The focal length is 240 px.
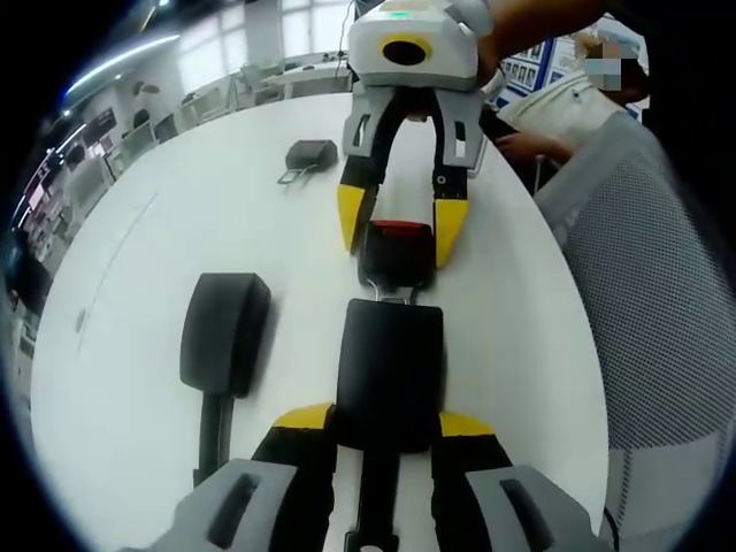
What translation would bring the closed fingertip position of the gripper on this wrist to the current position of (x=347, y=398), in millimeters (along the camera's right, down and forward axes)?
(-18, -12, -10)

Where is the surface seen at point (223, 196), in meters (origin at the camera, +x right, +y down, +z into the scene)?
(-0.180, -0.119, 0.227)

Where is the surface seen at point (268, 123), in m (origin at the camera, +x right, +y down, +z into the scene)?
(-0.221, -0.351, 0.365)

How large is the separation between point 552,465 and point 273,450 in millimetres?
162

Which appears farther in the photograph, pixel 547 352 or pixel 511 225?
pixel 511 225

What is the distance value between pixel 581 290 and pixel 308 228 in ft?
0.88

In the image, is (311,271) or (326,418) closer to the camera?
(326,418)

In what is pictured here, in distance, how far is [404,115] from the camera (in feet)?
0.51

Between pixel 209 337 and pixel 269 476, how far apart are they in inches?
3.64

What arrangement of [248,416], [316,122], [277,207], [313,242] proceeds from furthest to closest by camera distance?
[316,122] → [277,207] → [313,242] → [248,416]

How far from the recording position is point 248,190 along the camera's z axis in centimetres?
22.9

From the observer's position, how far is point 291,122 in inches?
13.92

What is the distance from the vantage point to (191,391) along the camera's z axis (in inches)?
4.71

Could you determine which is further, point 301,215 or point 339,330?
point 301,215

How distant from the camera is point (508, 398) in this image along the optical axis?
4.96 inches

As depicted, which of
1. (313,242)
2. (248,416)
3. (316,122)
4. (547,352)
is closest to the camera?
(248,416)

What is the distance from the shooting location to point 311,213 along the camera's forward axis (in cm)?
20.4

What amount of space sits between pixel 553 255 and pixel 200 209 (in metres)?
0.38

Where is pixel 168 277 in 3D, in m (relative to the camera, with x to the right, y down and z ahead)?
(-0.196, -0.019, 0.166)

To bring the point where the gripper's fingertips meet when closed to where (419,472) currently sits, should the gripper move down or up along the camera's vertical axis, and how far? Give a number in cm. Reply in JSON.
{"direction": "down", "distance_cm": 3.4}

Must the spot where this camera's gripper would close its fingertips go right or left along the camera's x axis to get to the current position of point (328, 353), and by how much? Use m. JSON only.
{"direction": "left", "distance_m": 0.033}

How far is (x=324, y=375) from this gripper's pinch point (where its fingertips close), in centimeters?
4.1

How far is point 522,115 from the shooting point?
60.9cm

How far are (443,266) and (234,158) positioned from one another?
0.34 metres

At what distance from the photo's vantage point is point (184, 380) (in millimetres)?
107

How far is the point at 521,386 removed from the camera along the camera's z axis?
129mm

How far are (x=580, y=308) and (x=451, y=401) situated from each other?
0.15m
